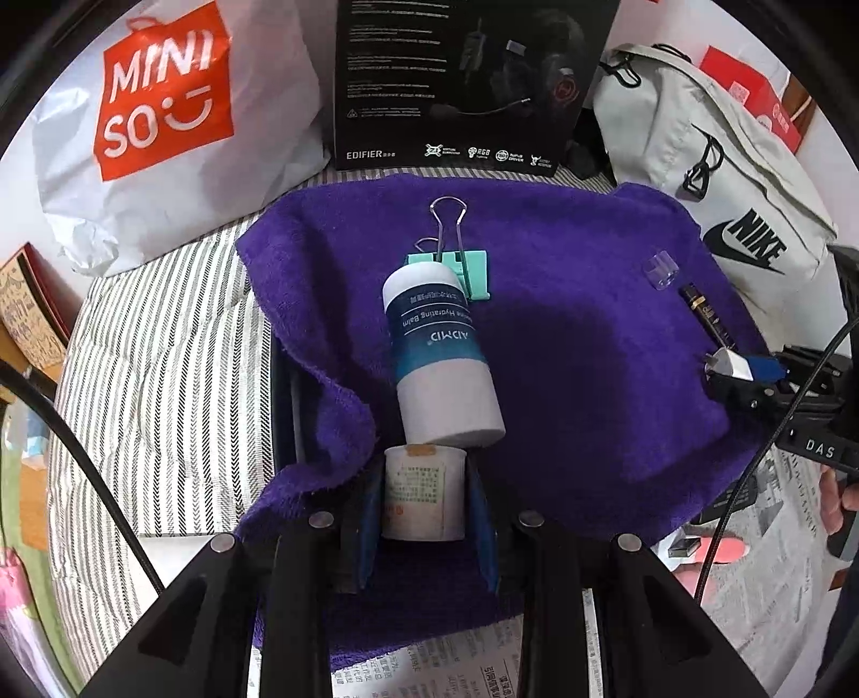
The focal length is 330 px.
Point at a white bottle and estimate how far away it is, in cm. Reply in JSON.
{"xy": [445, 391], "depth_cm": 10.7}
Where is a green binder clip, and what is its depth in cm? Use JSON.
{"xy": [466, 262], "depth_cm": 15.9}
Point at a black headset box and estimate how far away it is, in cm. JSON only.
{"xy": [514, 95], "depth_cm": 18.6}
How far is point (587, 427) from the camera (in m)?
0.143
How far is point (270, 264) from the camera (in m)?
0.129
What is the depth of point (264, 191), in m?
0.185
